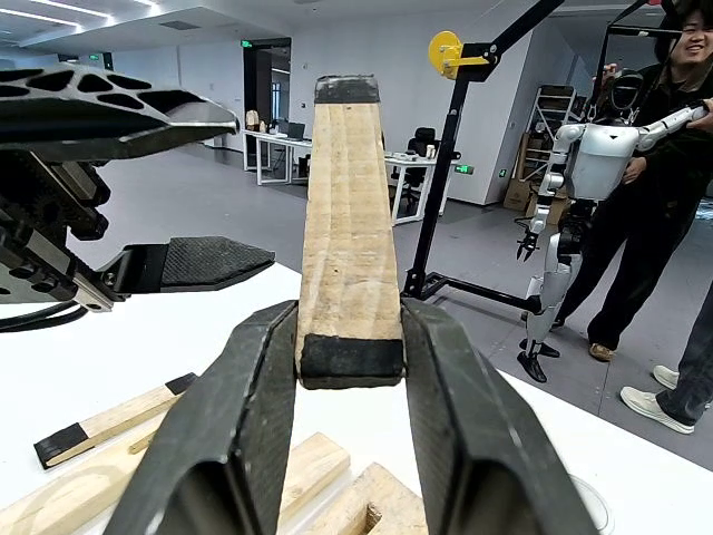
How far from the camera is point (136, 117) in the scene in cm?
9.4

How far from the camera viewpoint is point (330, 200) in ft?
0.403

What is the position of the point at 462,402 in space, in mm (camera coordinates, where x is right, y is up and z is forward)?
(19, -20, 59)

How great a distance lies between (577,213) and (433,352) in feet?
5.626

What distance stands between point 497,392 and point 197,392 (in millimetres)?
54

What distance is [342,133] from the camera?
139 millimetres

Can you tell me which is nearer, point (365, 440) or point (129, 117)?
point (129, 117)

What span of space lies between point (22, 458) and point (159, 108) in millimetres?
332

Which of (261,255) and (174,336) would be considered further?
(174,336)

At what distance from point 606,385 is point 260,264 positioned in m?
1.998

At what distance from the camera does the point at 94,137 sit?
9.5cm

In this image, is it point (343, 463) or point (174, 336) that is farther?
point (174, 336)

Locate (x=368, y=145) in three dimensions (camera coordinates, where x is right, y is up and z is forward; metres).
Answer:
(0.006, 0.057, 0.135)

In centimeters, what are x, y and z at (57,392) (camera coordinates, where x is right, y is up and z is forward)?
(-29.7, -10.5, 33.7)

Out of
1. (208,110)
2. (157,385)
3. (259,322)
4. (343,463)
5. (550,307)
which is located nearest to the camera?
(259,322)

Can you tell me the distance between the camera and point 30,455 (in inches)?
10.81

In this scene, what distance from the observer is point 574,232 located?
57.31 inches

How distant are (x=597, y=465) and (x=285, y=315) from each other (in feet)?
1.264

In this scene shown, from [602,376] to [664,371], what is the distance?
358 mm

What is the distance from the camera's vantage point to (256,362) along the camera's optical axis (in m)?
0.067

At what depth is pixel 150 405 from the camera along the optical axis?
317mm

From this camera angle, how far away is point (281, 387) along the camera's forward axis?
7.8cm

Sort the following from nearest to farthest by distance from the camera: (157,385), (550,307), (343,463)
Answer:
(343,463) → (157,385) → (550,307)
